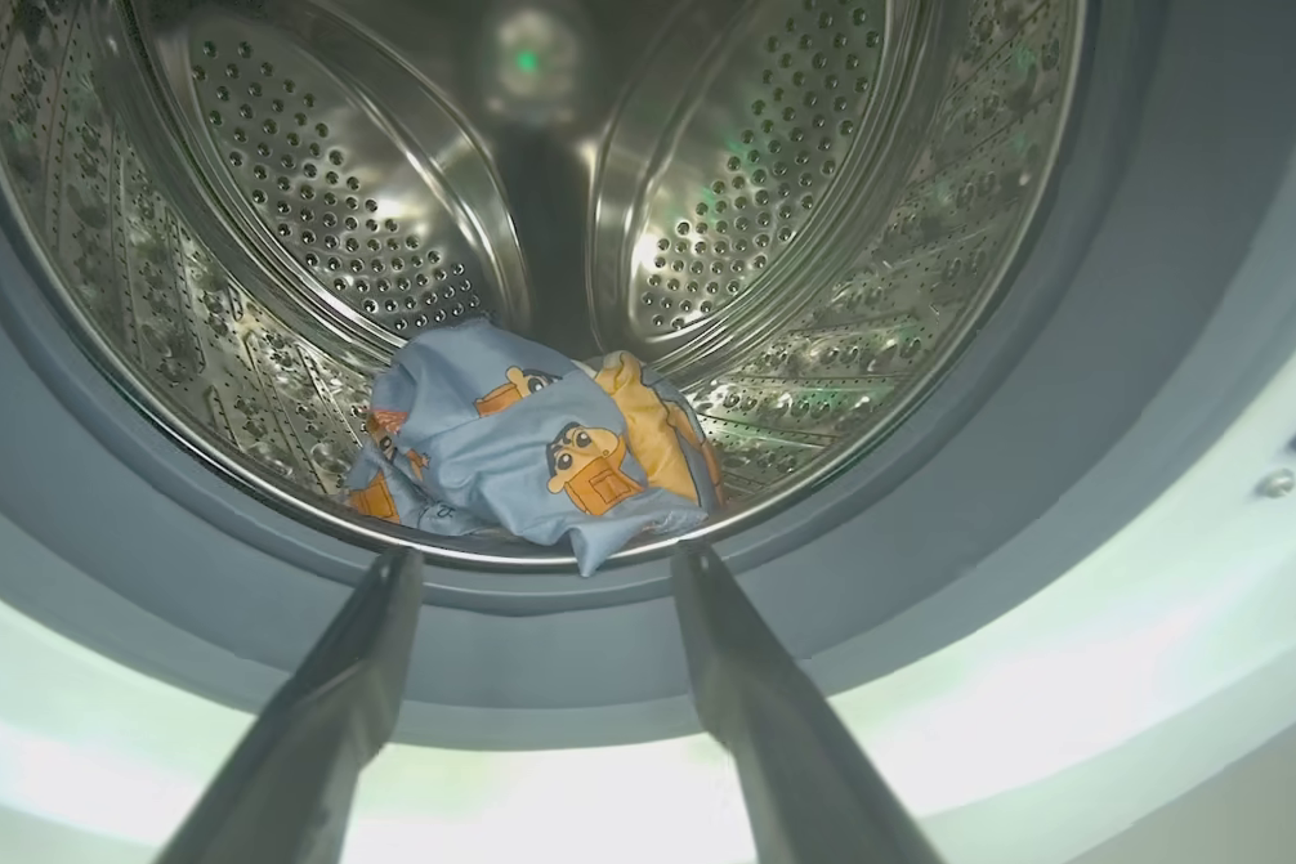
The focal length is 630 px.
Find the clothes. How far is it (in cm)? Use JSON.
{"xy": [532, 446], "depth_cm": 28.2}
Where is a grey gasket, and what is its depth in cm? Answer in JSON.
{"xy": [61, 501], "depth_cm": 15.6}
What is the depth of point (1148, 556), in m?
0.166
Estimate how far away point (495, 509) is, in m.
0.274
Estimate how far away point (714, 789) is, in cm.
23.6
